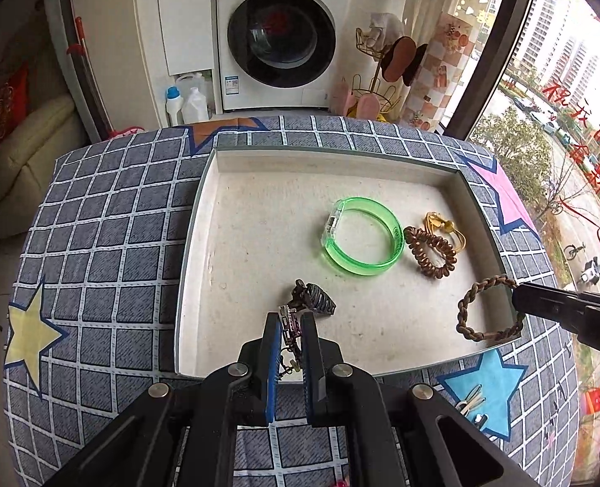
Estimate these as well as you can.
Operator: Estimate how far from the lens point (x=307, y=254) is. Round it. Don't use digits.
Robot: Twenty-two centimetres
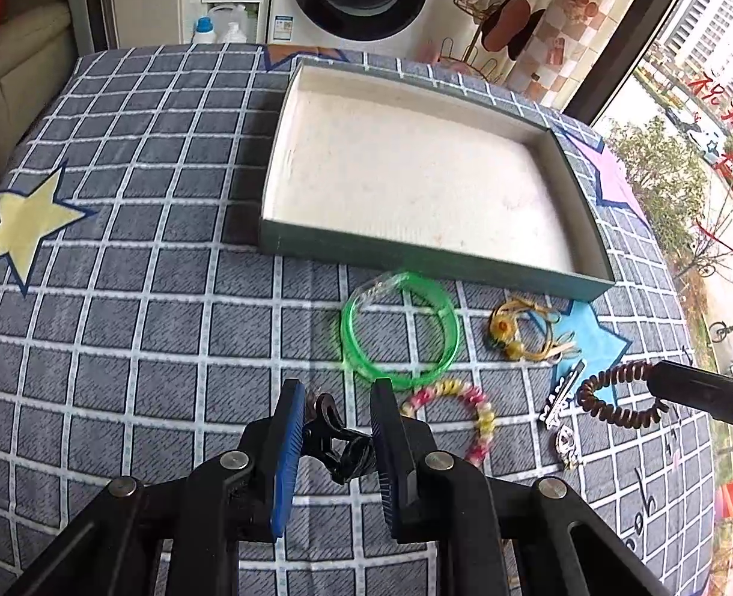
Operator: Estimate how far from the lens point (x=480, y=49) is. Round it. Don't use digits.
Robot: One hundred eighteen centimetres
